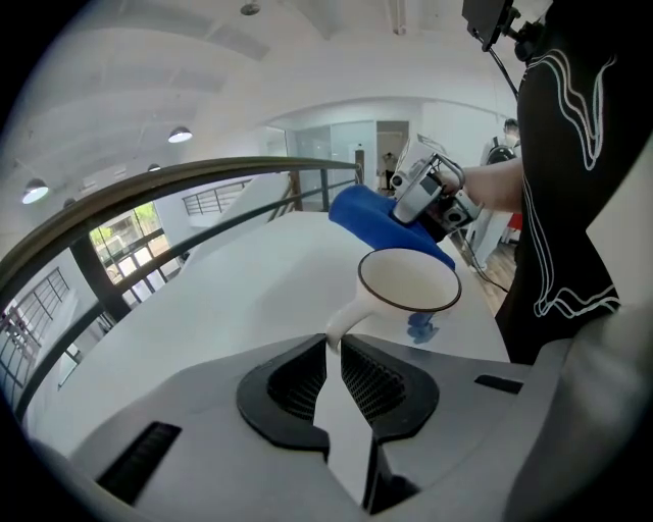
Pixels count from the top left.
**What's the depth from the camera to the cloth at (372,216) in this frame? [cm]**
14.8 centimetres

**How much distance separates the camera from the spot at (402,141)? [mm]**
3818 millimetres

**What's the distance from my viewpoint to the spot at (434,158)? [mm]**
162 millimetres

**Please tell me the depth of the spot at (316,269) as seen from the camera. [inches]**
12.1 inches

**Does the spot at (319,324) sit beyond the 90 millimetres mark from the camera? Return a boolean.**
True

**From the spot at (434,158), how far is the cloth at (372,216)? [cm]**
13.4 centimetres

